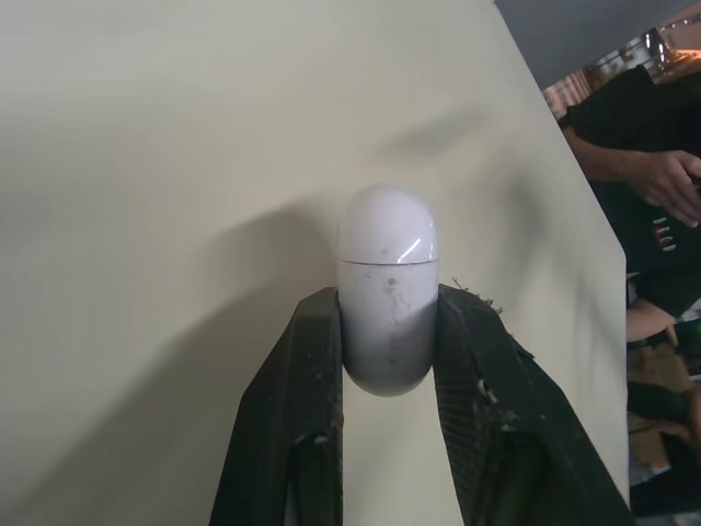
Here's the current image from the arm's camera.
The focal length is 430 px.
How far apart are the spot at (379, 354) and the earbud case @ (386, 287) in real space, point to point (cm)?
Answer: About 1.3 cm.
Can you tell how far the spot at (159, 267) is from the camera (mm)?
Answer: 94 mm, roughly.
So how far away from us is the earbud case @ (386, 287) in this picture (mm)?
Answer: It's about 79 mm away.
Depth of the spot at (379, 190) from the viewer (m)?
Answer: Approximately 0.088 m.
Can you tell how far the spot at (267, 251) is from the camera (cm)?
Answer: 11.7 cm or so.
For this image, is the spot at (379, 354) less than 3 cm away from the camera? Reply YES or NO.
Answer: NO
